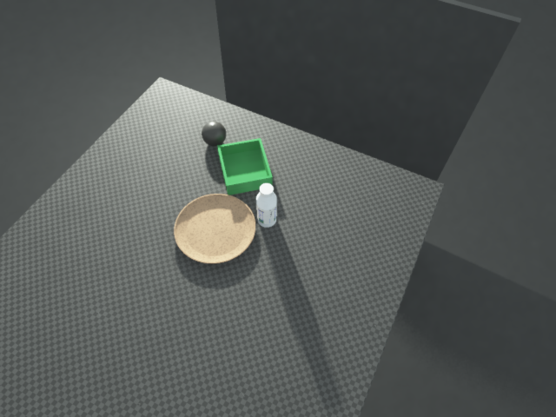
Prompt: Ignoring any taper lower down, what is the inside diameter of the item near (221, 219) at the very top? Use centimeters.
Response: 18.7

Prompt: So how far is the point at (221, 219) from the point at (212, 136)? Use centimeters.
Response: 23.4

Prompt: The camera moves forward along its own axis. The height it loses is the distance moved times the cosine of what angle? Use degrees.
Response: 34

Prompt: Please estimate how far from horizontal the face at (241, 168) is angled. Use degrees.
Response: 0

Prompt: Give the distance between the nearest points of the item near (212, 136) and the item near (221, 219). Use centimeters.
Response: 15.7

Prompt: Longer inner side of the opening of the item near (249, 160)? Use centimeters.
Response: 12.3

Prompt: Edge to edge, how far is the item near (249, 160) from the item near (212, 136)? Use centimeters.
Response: 1.8

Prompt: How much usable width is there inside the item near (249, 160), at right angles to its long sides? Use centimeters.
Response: 10.5

